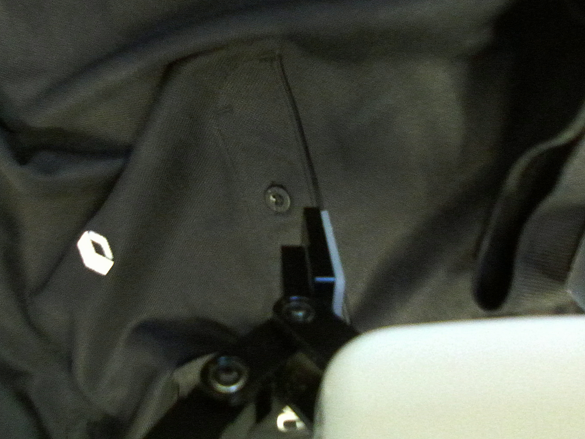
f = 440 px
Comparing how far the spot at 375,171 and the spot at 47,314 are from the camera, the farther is the spot at 47,314.
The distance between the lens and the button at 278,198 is 19 cm.
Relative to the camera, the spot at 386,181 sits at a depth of 18 cm.
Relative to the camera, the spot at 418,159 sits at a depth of 17 cm.
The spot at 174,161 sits 18 cm from the camera.
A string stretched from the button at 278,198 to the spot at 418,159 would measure 6 cm.
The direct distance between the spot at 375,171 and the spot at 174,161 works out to 8 cm.
